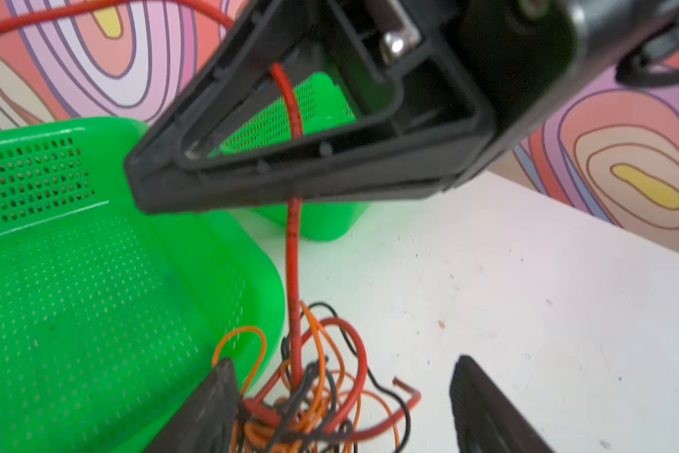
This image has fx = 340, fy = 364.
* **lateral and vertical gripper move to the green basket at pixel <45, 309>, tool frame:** 26.2 centimetres left and 13.8 centimetres down
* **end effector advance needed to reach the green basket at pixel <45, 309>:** 15.8 centimetres
